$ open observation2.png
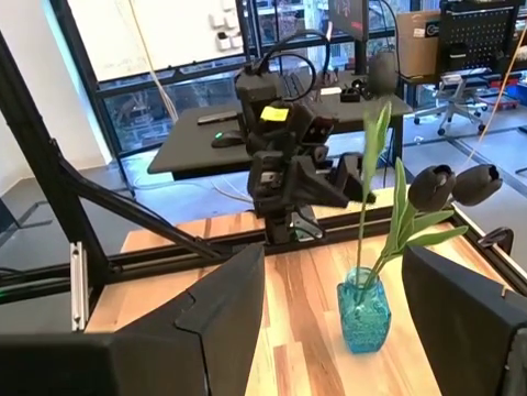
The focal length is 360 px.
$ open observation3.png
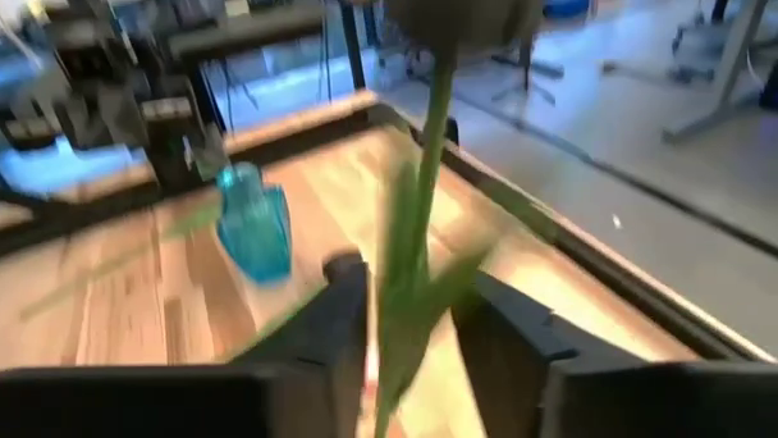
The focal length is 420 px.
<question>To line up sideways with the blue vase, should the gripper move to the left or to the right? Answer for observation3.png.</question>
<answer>left</answer>
